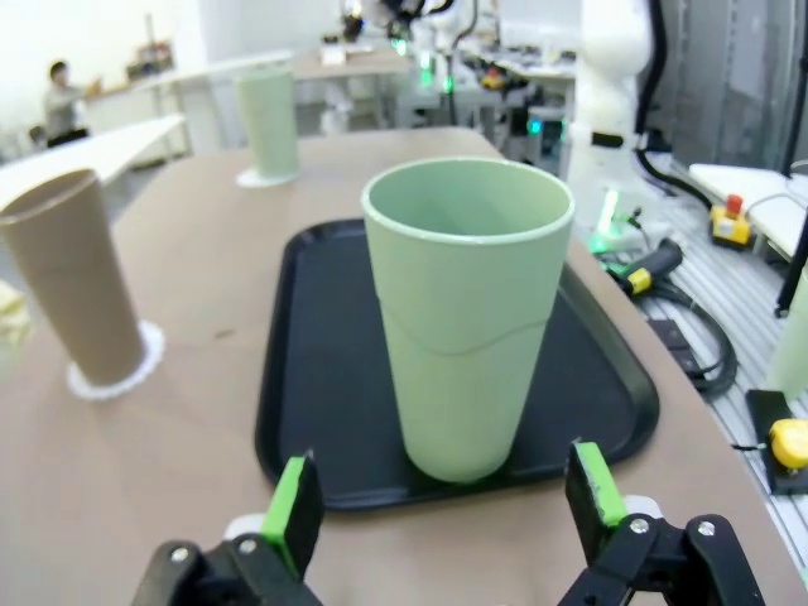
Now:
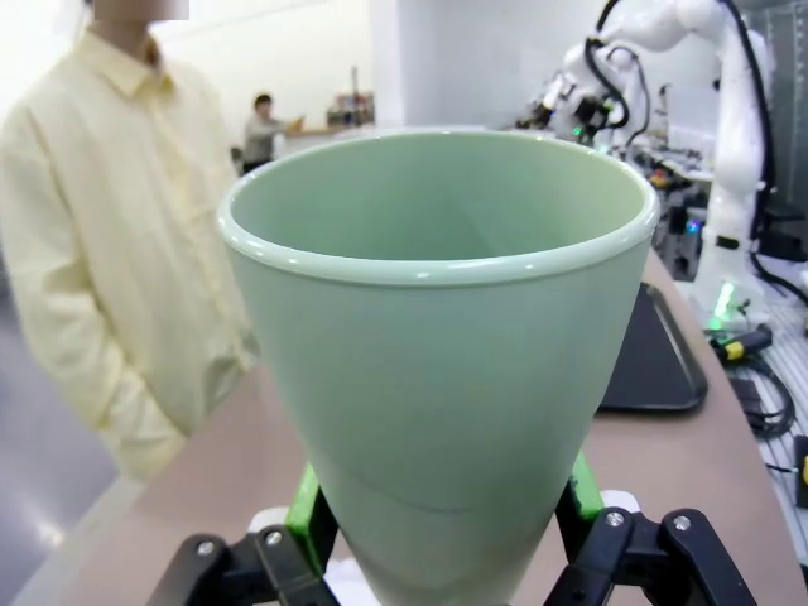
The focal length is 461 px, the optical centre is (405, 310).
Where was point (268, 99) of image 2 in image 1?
[63, 65]
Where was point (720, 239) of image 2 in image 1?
[596, 136]
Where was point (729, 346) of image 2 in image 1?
[632, 276]
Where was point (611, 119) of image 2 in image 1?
[433, 1]
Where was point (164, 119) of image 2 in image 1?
out of view
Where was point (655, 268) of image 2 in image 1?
hidden
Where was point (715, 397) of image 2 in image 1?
[672, 406]
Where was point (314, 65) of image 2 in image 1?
[109, 19]
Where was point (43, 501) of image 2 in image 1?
out of view
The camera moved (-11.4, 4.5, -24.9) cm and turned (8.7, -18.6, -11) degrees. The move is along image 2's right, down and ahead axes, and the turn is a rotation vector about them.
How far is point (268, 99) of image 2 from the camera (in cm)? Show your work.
Same point in image 1: (63, 65)
Lens distortion: too large to triangulate
Depth ≈ 378.7 cm
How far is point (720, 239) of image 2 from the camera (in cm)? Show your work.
Same point in image 1: (596, 136)
Lens distortion: too large to triangulate
Depth ≈ 80.0 cm
